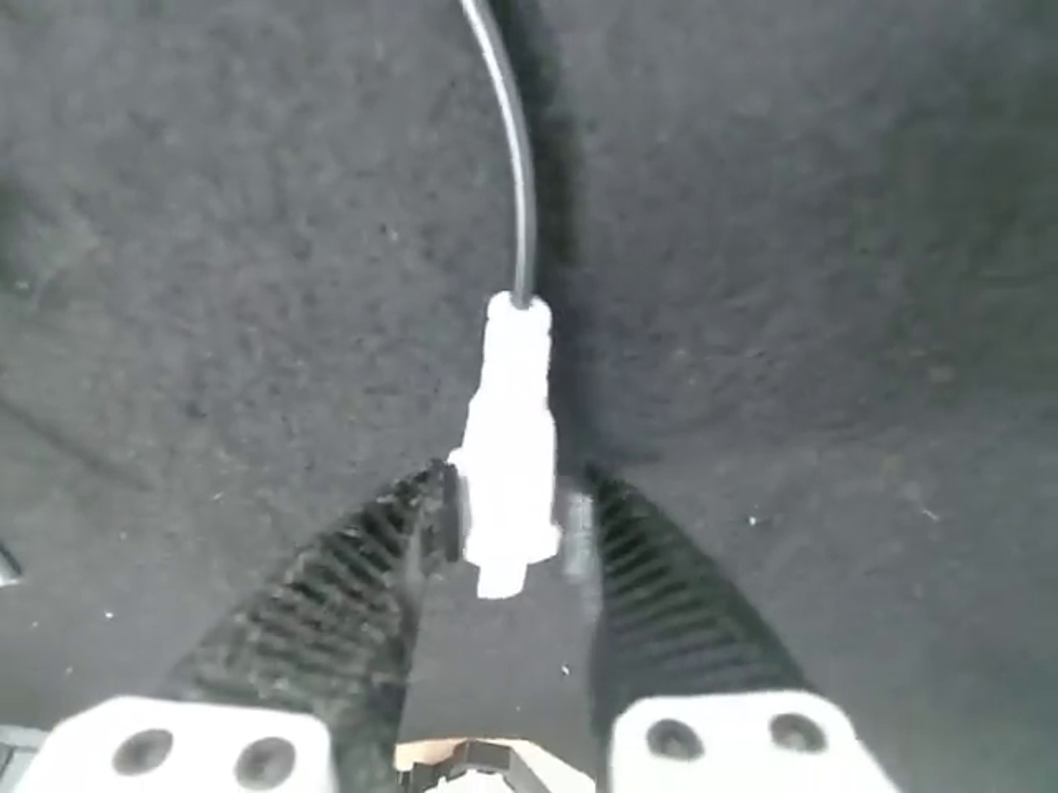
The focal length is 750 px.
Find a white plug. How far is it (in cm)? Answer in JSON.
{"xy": [505, 458], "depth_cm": 10.9}
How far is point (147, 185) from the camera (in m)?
0.103
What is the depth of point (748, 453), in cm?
12.7
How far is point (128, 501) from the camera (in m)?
0.151
